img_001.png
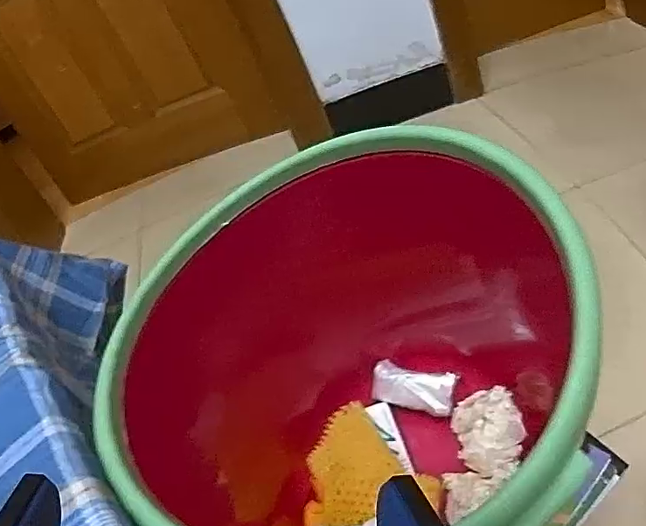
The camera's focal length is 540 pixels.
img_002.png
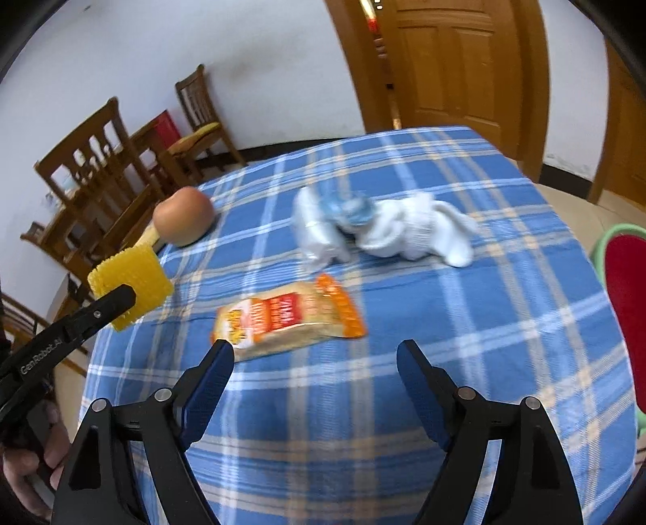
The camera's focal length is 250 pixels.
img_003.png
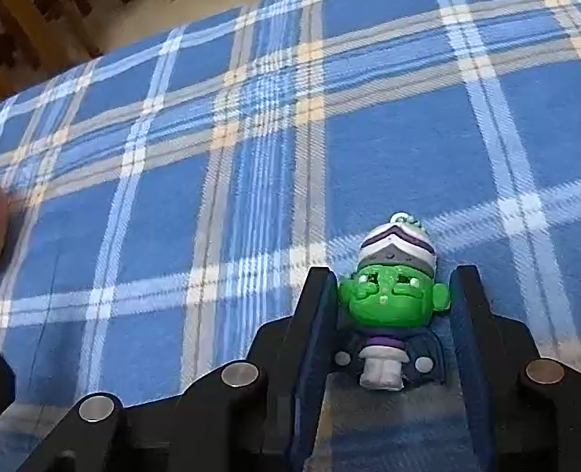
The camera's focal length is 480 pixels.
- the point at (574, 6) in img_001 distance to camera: 1.614 m
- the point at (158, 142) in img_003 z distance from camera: 0.210 m
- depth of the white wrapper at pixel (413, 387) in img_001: 0.435 m
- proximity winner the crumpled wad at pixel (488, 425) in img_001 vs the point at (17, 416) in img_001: the point at (17, 416) in img_001
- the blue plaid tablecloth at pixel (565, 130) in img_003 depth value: 0.137 m
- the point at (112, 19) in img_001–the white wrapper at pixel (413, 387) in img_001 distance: 1.336 m
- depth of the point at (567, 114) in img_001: 1.249 m
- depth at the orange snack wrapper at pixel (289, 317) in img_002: 0.148 m
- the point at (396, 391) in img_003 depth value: 0.119 m
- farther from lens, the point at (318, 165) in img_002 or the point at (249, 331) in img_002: the point at (318, 165) in img_002
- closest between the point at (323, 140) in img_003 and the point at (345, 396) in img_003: the point at (345, 396) in img_003
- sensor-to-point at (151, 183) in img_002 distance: 0.839 m
